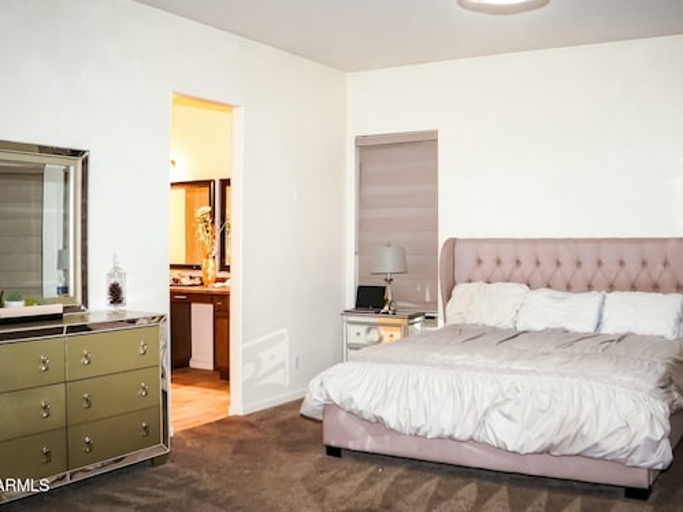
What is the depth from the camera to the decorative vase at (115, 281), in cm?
470.3
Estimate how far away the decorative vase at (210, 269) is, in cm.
747.3
